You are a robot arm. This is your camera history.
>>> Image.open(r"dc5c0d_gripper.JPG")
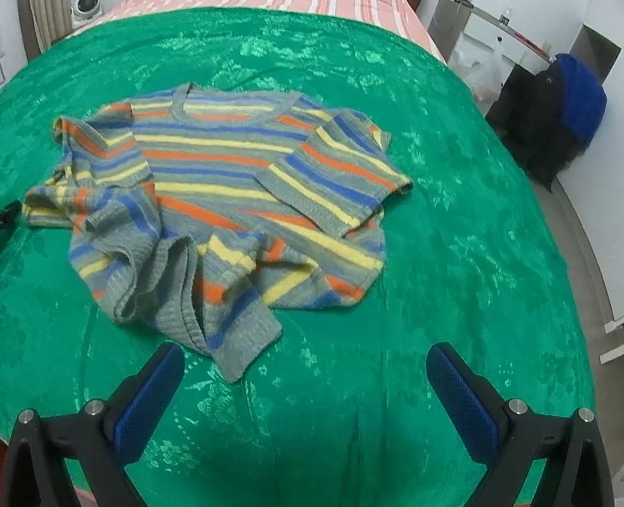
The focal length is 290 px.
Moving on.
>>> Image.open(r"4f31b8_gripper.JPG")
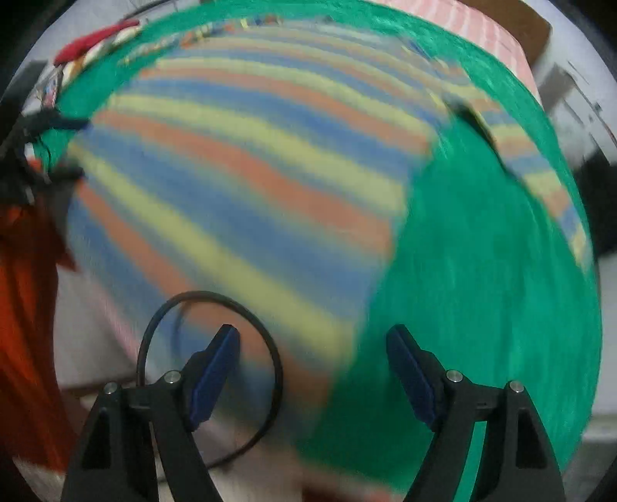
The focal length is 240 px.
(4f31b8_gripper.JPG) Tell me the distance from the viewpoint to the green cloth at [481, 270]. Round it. The distance between the lens and the green cloth at [481, 270] is 11 cm.
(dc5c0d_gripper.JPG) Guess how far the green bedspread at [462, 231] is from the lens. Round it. Along the camera's viewing axis, the green bedspread at [462, 231] is 29 cm out.
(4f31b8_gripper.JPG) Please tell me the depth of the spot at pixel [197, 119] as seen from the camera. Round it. The depth at the spot at pixel [197, 119] is 14 cm.
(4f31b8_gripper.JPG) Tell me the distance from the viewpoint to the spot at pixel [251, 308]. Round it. From where the picture was taken, the spot at pixel [251, 308] is about 10 cm away.
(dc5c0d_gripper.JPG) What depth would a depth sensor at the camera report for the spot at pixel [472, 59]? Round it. The camera sees the spot at pixel [472, 59] at a depth of 106 cm.
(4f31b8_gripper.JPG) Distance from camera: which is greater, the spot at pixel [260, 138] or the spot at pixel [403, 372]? Ranking the spot at pixel [260, 138] and the spot at pixel [403, 372] by depth, the farther comes out as the spot at pixel [260, 138].
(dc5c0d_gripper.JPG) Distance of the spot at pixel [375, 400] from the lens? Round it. The depth at the spot at pixel [375, 400] is 18 cm.
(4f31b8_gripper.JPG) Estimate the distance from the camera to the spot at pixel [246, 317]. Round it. The depth at the spot at pixel [246, 317] is 10 cm.
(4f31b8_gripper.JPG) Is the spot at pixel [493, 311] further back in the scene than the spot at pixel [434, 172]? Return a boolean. False
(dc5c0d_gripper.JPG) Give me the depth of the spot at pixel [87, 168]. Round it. The distance from the camera to the spot at pixel [87, 168] is 21 cm.
